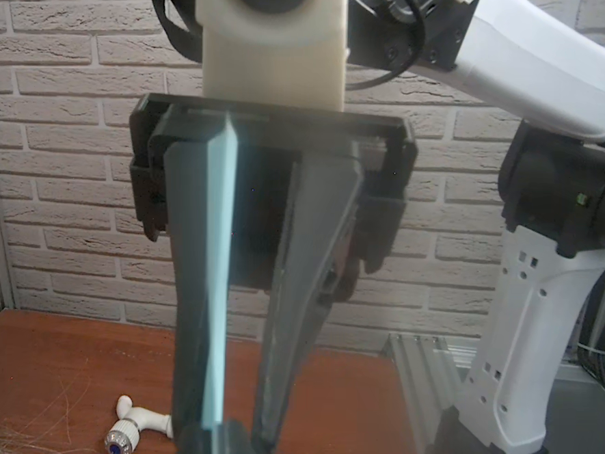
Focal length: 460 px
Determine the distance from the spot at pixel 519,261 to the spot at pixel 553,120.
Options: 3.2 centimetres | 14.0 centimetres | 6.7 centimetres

14.0 centimetres

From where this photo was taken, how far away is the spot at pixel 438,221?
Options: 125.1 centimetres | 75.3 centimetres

75.3 centimetres

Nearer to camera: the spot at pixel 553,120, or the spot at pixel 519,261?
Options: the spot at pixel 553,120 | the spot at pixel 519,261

the spot at pixel 553,120

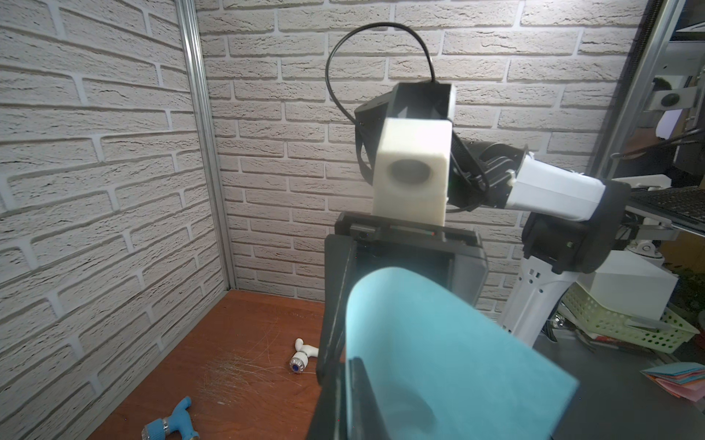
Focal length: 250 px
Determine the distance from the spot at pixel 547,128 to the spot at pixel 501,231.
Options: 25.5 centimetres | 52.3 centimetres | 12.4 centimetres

25.5 centimetres

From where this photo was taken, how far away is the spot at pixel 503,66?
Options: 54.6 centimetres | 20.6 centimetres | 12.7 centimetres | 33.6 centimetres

54.6 centimetres

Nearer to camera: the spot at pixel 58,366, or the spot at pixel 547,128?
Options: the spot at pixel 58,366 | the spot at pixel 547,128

the spot at pixel 58,366

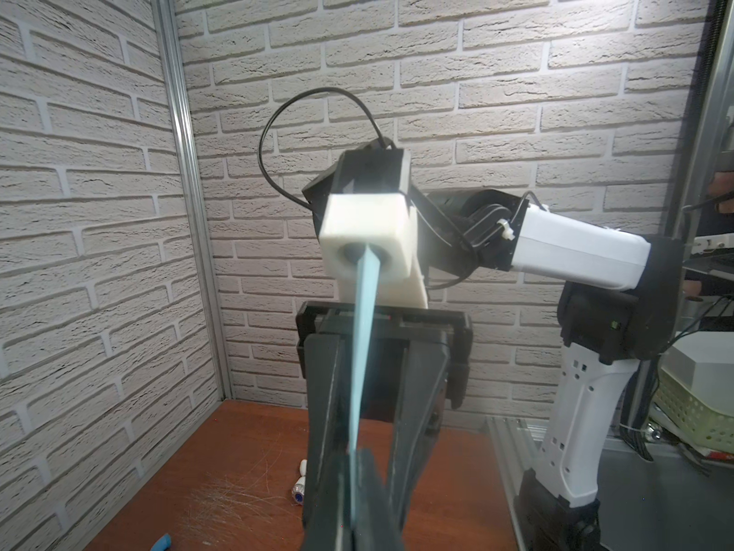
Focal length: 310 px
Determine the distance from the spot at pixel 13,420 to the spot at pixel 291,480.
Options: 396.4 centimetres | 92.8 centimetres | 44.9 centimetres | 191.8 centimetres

44.9 centimetres

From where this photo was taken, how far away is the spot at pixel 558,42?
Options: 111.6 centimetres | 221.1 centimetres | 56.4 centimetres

56.4 centimetres

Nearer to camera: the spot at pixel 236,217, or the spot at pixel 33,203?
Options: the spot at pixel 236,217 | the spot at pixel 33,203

the spot at pixel 33,203

